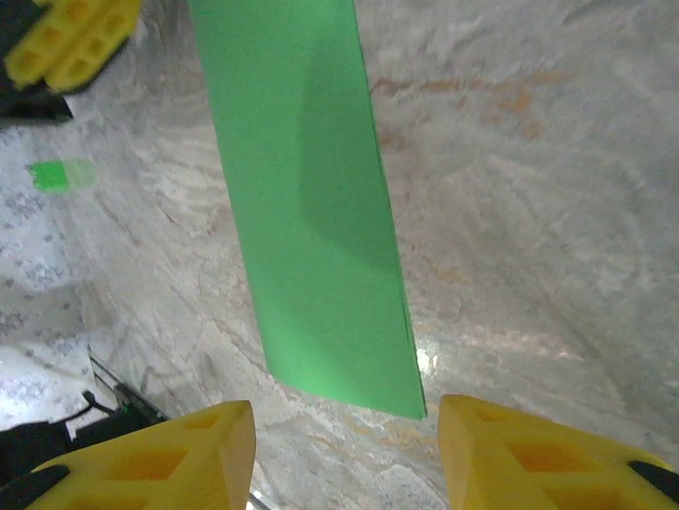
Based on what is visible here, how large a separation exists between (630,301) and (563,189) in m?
0.03

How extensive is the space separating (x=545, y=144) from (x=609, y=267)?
0.099ft

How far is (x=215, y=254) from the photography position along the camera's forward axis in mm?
242

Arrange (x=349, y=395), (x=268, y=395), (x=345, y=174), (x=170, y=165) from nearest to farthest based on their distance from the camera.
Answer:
(x=345, y=174) < (x=349, y=395) < (x=268, y=395) < (x=170, y=165)

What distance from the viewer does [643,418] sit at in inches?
3.64

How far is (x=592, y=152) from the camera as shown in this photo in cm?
8.8

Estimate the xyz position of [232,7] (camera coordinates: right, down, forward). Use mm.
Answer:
(-44, -101, 174)

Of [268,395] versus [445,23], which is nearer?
[445,23]

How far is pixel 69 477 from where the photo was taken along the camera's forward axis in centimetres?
6.2

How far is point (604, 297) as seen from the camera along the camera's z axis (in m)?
0.09

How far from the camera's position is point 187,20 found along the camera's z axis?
8.07 inches

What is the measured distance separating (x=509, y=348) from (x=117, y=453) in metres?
0.09

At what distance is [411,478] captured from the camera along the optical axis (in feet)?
0.52

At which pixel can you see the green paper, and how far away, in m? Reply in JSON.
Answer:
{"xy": [302, 199], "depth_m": 0.168}

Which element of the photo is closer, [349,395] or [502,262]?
[502,262]

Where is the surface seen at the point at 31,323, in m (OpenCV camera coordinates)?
(-0.492, 0.110, 0.681)

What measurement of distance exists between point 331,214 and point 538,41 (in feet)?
0.28

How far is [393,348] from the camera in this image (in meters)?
0.15
